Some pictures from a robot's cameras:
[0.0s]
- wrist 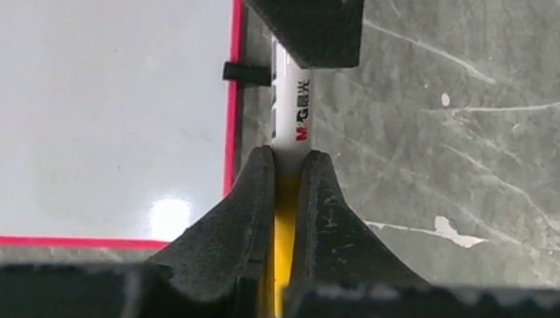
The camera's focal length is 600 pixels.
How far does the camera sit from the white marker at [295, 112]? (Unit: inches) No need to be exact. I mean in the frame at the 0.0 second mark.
5 inches.

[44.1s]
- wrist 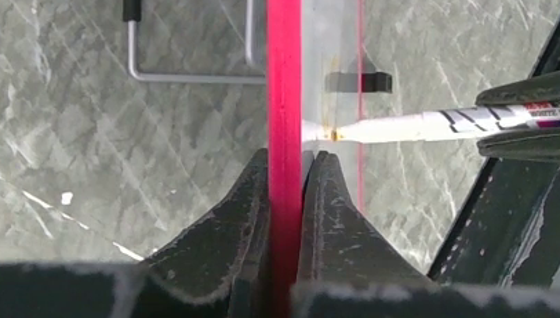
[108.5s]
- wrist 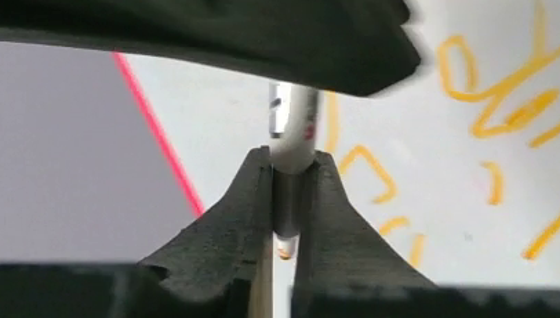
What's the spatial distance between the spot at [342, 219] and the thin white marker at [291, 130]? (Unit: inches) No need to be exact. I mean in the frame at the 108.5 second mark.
1 inch.

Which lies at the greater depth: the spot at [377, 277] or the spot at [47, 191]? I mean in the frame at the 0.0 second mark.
The spot at [47, 191].

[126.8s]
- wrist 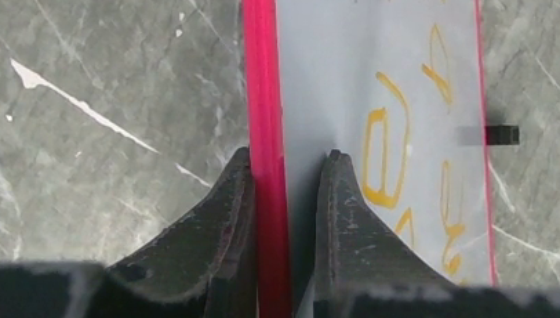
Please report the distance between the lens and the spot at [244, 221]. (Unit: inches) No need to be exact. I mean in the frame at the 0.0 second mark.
4 inches.

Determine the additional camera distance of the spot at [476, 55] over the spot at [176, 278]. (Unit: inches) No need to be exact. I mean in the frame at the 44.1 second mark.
15 inches.

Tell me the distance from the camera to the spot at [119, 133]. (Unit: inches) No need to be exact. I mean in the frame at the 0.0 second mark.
16 inches.

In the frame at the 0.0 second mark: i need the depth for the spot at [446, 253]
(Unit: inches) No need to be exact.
15 inches.

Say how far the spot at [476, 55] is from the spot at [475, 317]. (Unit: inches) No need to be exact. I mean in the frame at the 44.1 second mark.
18 inches.

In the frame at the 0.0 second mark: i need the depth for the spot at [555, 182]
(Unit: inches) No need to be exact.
13 inches.

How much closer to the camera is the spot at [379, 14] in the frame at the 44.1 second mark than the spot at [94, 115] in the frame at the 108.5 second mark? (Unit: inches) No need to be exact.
9 inches.

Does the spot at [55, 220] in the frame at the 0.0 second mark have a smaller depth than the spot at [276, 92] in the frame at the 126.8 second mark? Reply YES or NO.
NO.

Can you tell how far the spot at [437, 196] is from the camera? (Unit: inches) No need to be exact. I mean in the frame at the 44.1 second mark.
18 inches.

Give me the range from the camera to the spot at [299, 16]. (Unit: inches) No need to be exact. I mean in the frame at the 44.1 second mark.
4 inches.

